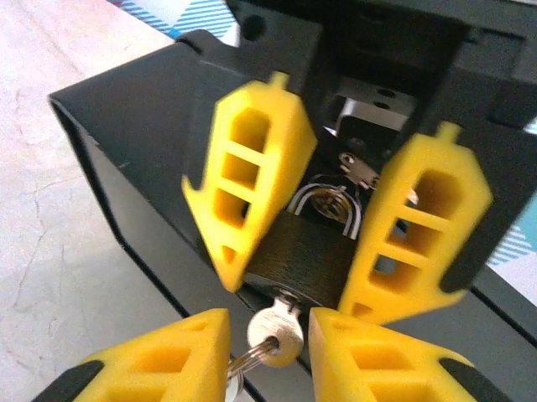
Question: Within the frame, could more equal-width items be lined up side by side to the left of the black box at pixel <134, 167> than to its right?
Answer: no

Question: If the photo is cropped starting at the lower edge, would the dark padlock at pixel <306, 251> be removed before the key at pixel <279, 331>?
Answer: no

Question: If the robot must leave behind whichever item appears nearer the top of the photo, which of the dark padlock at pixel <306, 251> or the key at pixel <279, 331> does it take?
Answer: the key

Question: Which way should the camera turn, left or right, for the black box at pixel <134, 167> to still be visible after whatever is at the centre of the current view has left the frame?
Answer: left

